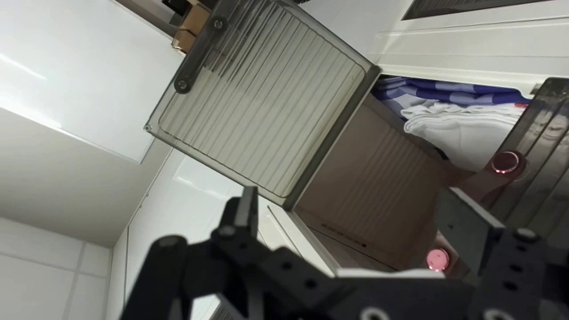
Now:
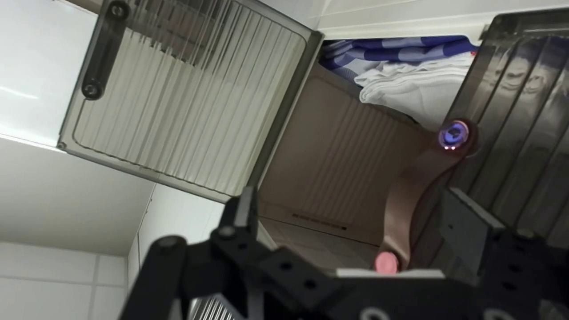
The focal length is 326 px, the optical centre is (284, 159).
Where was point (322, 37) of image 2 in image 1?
[380, 71]
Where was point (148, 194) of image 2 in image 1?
[144, 188]
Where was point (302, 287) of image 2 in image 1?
on the gripper
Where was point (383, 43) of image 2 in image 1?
[436, 85]
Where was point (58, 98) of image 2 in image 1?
[77, 83]
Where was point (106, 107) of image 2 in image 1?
[191, 102]
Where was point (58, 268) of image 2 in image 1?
[44, 250]
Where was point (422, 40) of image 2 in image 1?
[474, 87]
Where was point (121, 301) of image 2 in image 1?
[102, 293]
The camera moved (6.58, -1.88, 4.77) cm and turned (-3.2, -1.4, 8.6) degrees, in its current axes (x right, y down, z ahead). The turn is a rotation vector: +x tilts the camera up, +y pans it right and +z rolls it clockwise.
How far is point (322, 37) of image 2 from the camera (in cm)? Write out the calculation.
Match in image 1: (380, 71)
Lens distortion: small
Without the rotation = (380, 71) rotated by (3.2, 1.4, -8.6) degrees = (374, 36)
Shift in x = 374 - 322 = 52 px
Pixels from centre = 374 - 284 = 90 px
Depth = (focal length * move right - pixels from centre * move ahead) / shift = (326 * 6.58 - 90 * 4.77) / 52 = (2145.08 - 429.3) / 52 = 1715.78 / 52 = 33.0 cm
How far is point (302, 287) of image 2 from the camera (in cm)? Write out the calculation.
Match in image 1: it moves with the camera, so can't triangulate
Depth ≈ 8.3 cm
